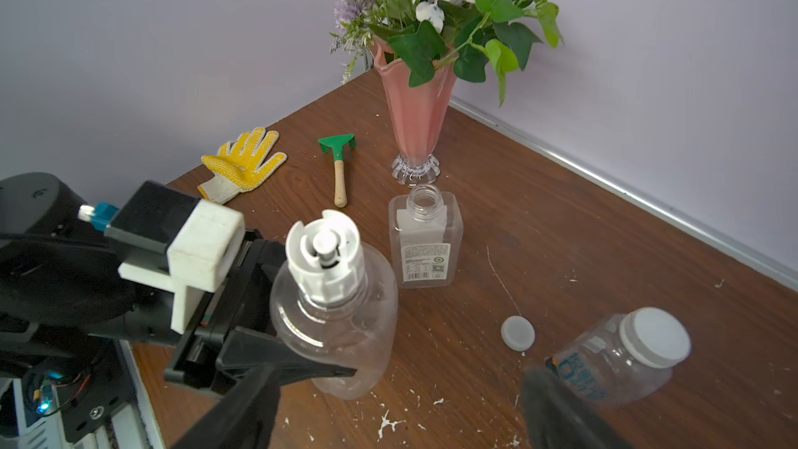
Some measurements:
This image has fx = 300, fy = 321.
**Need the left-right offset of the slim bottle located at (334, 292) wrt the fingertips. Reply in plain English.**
For the fingers to line up with the slim bottle located at (334, 292), the hand should shift 0.024 m left.

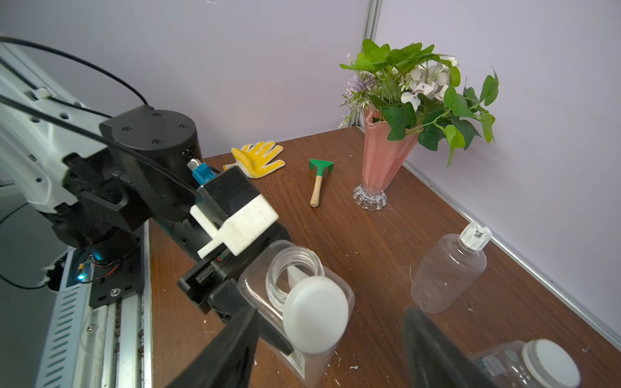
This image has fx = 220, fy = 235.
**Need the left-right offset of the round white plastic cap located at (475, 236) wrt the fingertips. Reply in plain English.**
For the fingers to line up with the round white plastic cap located at (475, 236), the hand should shift 0.218 m right.

